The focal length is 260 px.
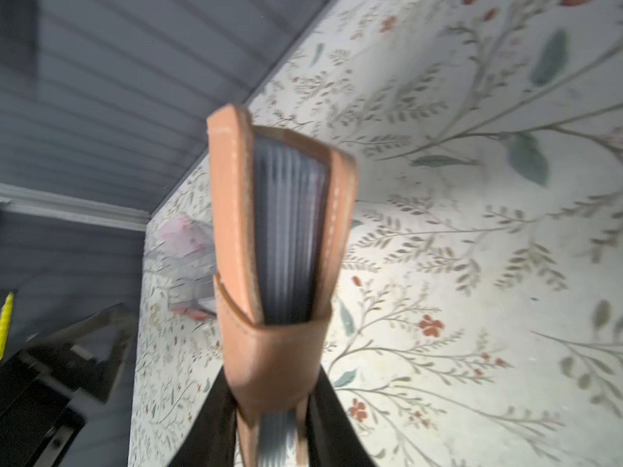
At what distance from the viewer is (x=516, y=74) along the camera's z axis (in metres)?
0.184

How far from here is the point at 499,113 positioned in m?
0.187

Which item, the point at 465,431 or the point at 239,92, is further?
the point at 239,92

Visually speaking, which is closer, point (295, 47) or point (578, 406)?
point (578, 406)

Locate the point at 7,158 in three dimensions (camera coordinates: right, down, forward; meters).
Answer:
(-0.657, -0.153, 0.471)

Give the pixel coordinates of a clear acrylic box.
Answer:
(188,259)

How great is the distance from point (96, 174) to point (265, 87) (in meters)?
0.504

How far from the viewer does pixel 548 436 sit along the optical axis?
0.509ft

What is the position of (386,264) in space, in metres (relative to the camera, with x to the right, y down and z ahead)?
(0.058, 0.023, 0.224)

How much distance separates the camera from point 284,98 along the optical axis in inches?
13.74

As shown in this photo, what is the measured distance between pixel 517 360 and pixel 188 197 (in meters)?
0.560

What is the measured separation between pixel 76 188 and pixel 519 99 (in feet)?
2.864

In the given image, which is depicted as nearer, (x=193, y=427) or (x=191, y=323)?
(x=193, y=427)

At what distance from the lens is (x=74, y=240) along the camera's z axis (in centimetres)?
65.4

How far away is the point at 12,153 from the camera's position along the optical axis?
1.516ft

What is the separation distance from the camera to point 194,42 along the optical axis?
351 mm

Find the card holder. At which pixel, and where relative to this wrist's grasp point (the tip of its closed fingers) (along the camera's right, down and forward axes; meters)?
(236,226), offset (0.000, -0.050, -0.044)

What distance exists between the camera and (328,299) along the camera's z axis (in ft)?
0.203

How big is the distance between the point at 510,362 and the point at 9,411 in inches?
11.50
